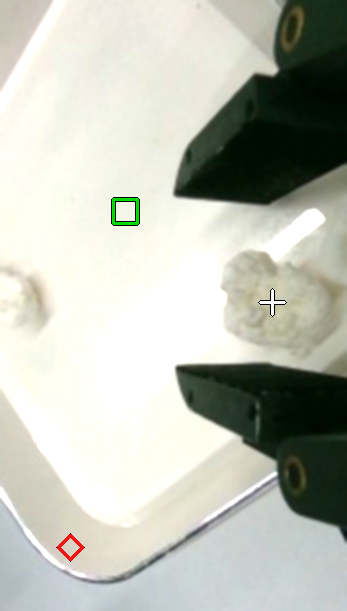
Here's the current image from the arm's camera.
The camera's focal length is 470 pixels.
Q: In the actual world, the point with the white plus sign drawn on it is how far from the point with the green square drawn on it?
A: approximately 53 millimetres
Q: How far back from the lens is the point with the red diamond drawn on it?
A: approximately 143 millimetres
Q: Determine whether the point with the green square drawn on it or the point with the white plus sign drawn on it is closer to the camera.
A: the point with the white plus sign drawn on it
